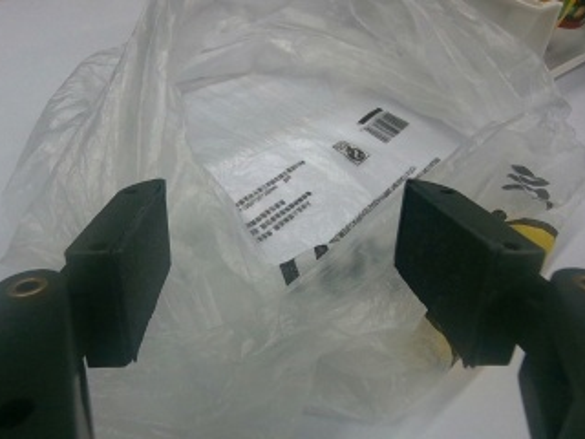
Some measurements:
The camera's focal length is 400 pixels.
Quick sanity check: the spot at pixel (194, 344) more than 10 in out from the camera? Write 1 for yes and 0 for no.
0
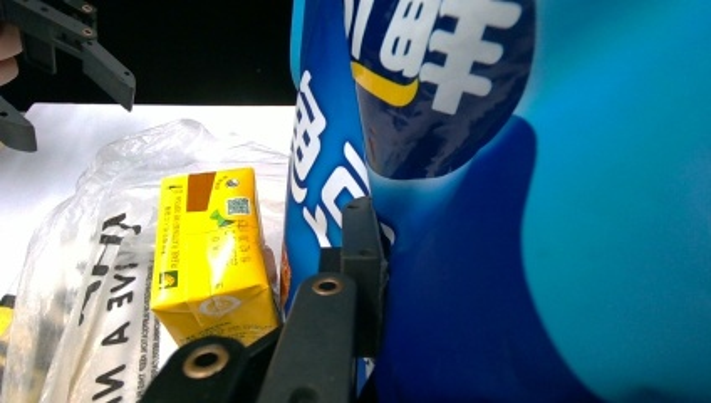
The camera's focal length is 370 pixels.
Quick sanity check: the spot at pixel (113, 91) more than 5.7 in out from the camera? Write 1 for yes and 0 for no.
1
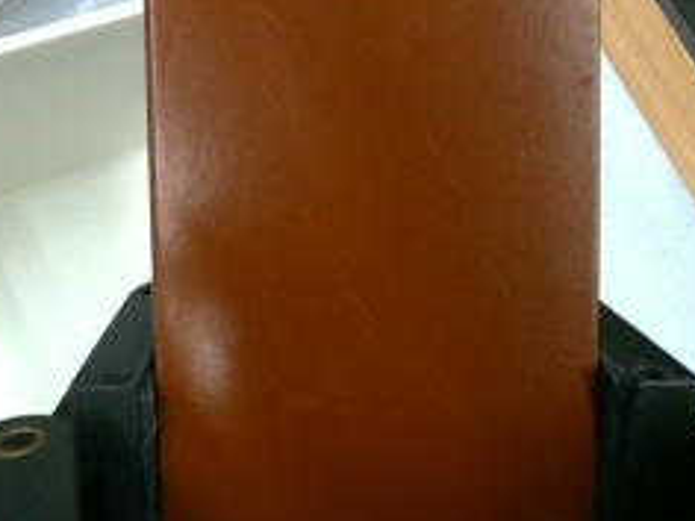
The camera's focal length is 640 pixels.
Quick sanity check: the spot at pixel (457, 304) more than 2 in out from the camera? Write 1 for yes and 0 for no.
1
